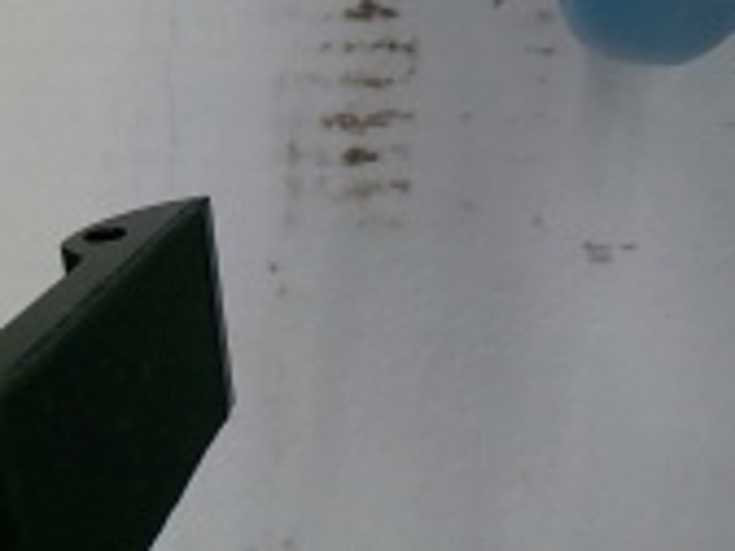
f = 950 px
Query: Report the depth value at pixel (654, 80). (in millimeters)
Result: Approx. 282 millimeters
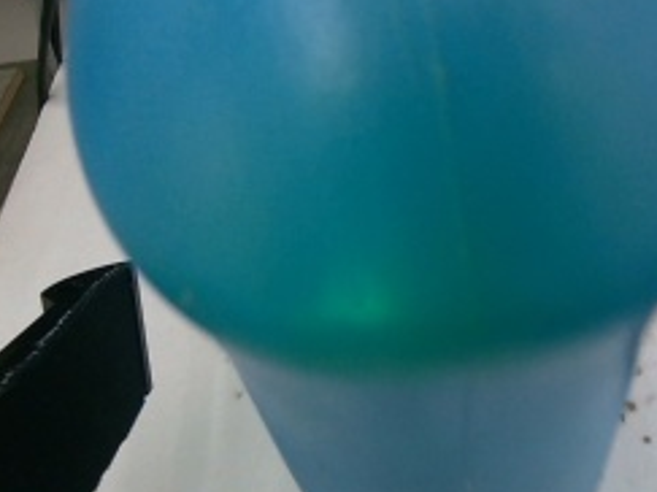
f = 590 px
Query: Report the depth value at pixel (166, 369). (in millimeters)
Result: Approx. 214 millimeters
